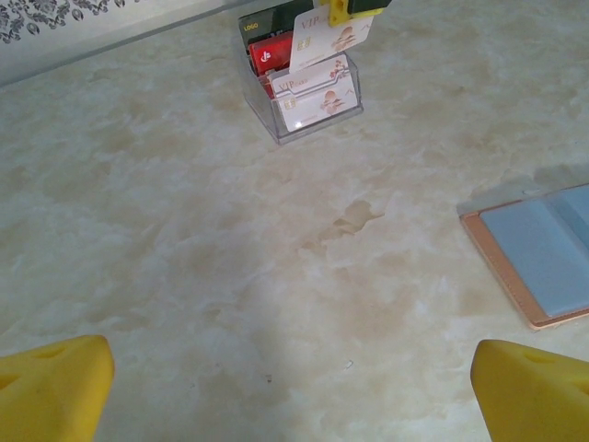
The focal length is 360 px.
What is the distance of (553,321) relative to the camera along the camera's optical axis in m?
0.256

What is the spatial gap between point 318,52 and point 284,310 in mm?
216

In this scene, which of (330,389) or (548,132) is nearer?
(330,389)

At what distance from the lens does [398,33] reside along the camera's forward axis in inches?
19.23

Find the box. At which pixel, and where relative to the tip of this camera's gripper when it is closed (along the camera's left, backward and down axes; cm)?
[304, 101], offset (-1.6, -28.1, -16.1)

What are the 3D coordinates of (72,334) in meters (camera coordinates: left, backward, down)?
(0.170, -0.282, 0.087)

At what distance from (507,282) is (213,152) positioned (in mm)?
296

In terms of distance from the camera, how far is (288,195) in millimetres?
345

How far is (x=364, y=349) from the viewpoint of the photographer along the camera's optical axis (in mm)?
261

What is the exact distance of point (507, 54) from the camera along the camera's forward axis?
1.459 ft

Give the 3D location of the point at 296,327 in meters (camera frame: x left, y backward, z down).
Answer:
(-0.006, -0.273, 0.078)

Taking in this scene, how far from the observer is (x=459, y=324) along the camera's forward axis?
265mm

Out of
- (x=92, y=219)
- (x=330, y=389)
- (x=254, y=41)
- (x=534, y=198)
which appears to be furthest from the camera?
(x=254, y=41)

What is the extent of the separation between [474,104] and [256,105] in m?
0.242

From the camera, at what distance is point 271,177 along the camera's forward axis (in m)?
0.359

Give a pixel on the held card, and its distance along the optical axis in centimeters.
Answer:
(329,39), 29.7 centimeters

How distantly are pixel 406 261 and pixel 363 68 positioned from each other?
271 millimetres

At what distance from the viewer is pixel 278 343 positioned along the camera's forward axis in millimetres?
267

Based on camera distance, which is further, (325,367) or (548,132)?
(548,132)
